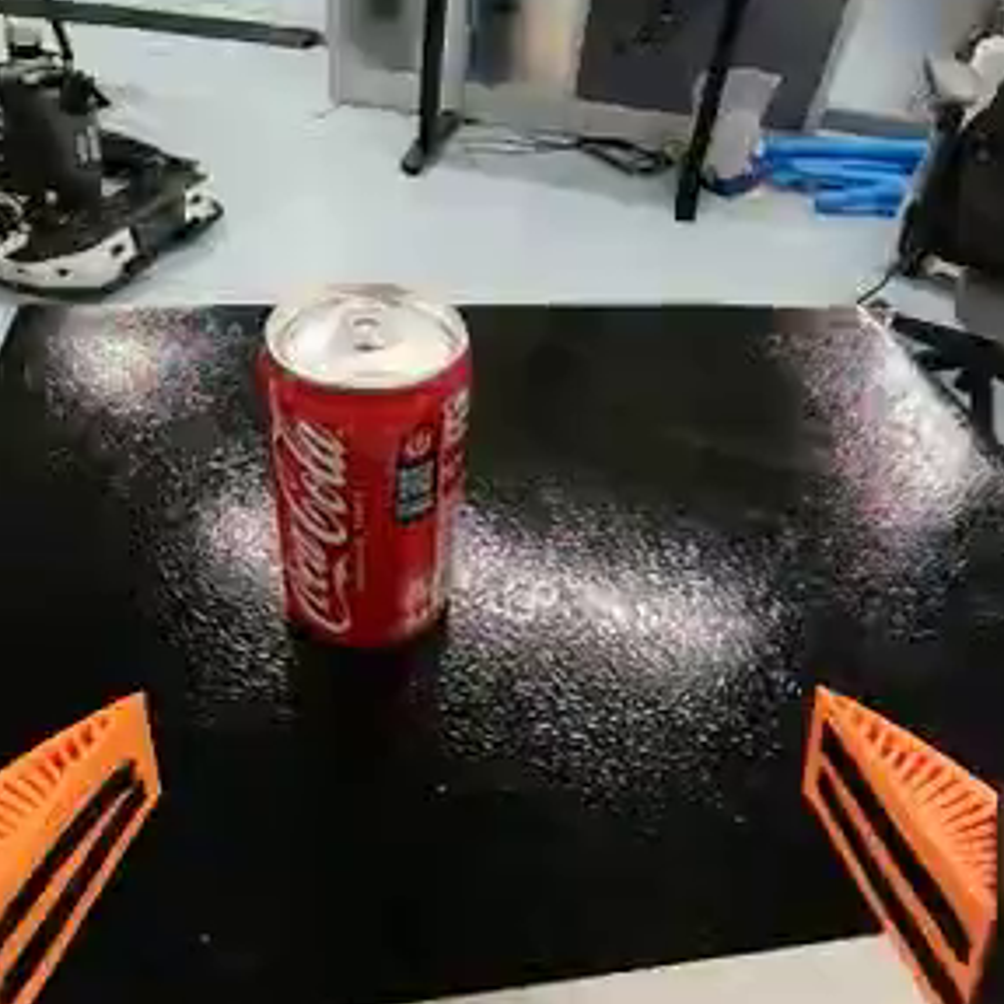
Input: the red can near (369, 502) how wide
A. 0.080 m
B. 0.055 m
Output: B.
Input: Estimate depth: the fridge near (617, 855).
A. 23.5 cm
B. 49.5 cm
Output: A.
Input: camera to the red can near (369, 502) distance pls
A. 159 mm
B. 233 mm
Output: B.
